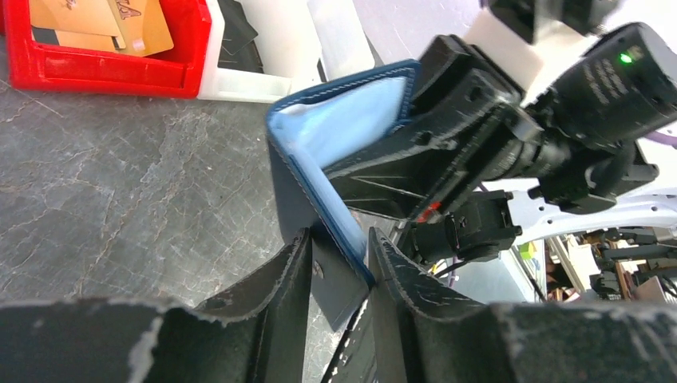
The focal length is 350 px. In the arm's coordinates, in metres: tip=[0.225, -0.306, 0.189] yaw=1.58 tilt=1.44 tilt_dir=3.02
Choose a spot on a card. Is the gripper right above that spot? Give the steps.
Card: at (140, 16)
Going straight down, the gripper lands at: (176, 298)
Offset right in the image ≈ -0.092 m
Offset up in the image ≈ 0.209 m
Image right, in the arm's axes = (cos(yaw), sin(yaw)) = (cos(1.58), sin(1.58)) = (-0.009, 1.000)
Image up, in the arm's axes = (-sin(yaw), cos(yaw)) = (-1.000, -0.009)
Move = offset right × image right + offset up × image up = -0.092 × (-0.009, 1.000) + 0.209 × (-1.000, -0.009) = (-0.208, -0.094) m
Goal = tip + move = (0.225, -0.306) + (-0.208, -0.094) = (0.017, -0.400) m
Distance to move = √((-0.208)² + (-0.094)²) = 0.228 m
Lined up (within 0.02 m)? 0.228 ≥ 0.02, so no
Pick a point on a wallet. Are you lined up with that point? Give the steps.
Wallet: at (334, 117)
Going straight down, the gripper lands at: (176, 298)
Offset right in the image ≈ -0.015 m (as if seen from straight overhead; perspective puts the point's pixel right of the landing spot)
Offset up in the image ≈ 0.050 m
Image right, in the arm's axes = (cos(yaw), sin(yaw)) = (cos(1.58), sin(1.58)) = (-0.009, 1.000)
Image up, in the arm's axes = (-sin(yaw), cos(yaw)) = (-1.000, -0.009)
Move = offset right × image right + offset up × image up = -0.015 × (-0.009, 1.000) + 0.050 × (-1.000, -0.009) = (-0.050, -0.015) m
Goal = tip + move = (0.225, -0.306) + (-0.050, -0.015) = (0.175, -0.321) m
Distance to move = √((-0.050)² + (-0.015)²) = 0.052 m
Lined up (within 0.02 m)? 0.052 ≥ 0.02, so no
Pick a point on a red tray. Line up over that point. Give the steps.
Red tray: at (48, 67)
Going straight down, the gripper lands at: (176, 298)
Offset right in the image ≈ -0.123 m
Offset up in the image ≈ 0.117 m
Image right, in the arm's axes = (cos(yaw), sin(yaw)) = (cos(1.58), sin(1.58)) = (-0.009, 1.000)
Image up, in the arm's axes = (-sin(yaw), cos(yaw)) = (-1.000, -0.009)
Move = offset right × image right + offset up × image up = -0.123 × (-0.009, 1.000) + 0.117 × (-1.000, -0.009) = (-0.116, -0.124) m
Goal = tip + move = (0.225, -0.306) + (-0.116, -0.124) = (0.109, -0.430) m
Distance to move = √((-0.116)² + (-0.124)²) = 0.170 m
Lined up before moving (within 0.02 m)? 0.170 ≥ 0.02, so no
